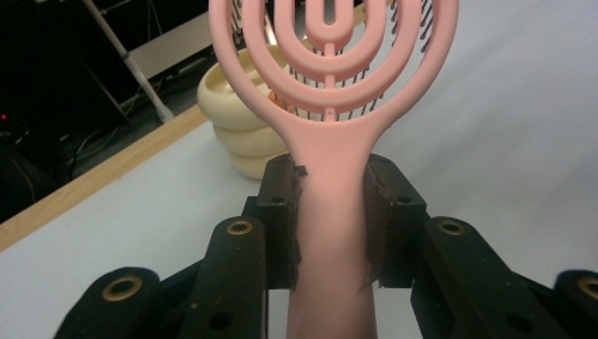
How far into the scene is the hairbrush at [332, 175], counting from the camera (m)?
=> 0.084
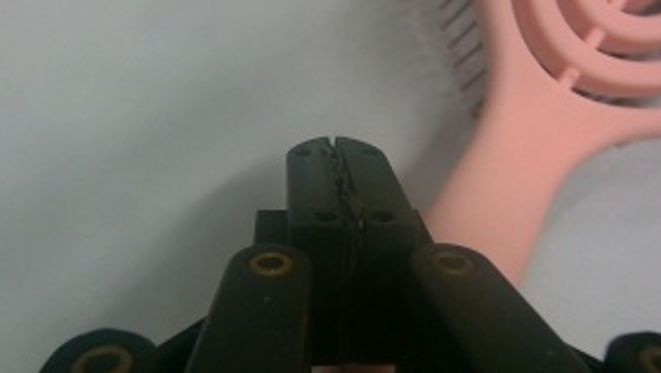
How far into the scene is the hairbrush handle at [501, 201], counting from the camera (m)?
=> 0.098
